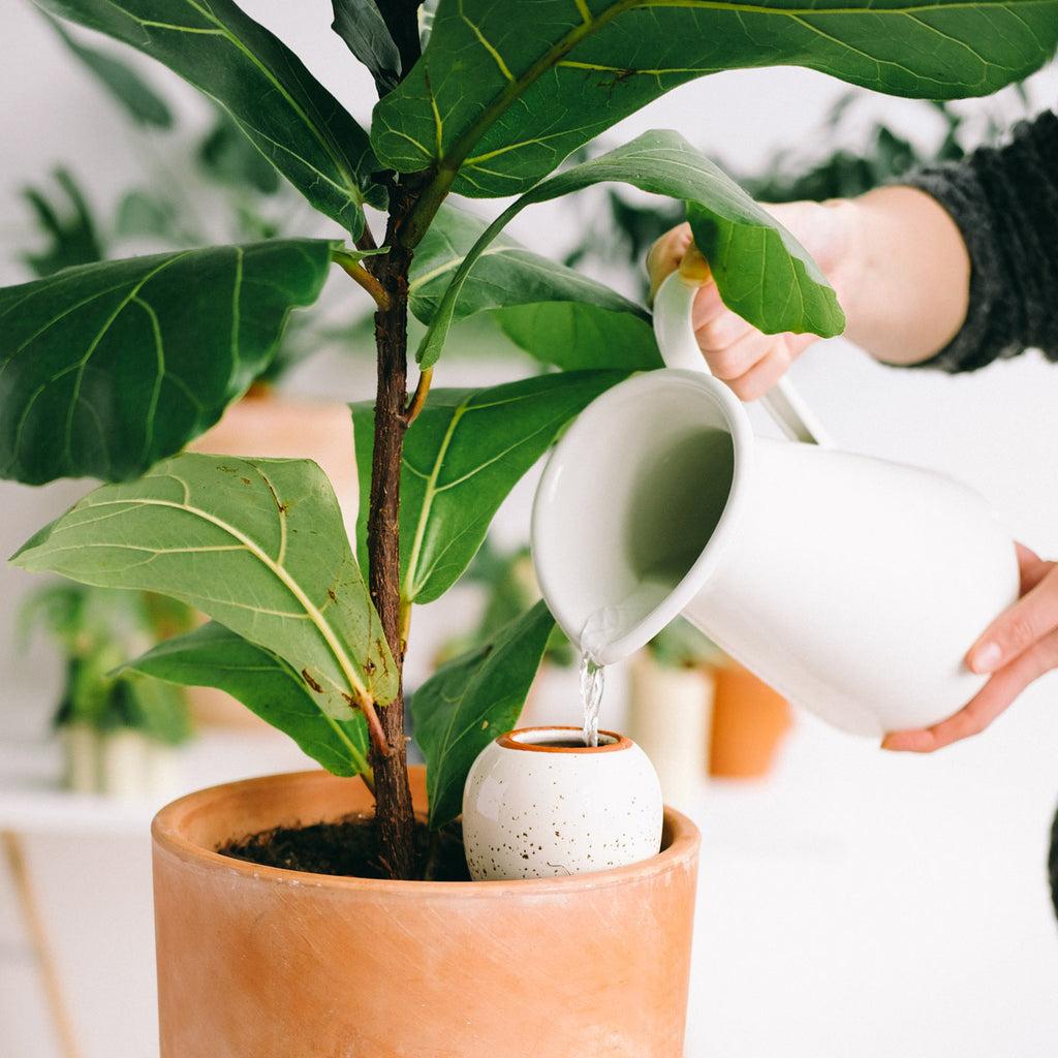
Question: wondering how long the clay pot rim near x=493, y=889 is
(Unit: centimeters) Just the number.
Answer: 21.8

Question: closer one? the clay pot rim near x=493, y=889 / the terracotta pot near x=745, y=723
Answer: clay pot rim

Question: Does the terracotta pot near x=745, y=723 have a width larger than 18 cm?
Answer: No

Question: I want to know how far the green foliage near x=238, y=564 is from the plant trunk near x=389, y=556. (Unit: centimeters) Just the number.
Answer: 6.7

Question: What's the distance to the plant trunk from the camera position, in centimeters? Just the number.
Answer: 68.1

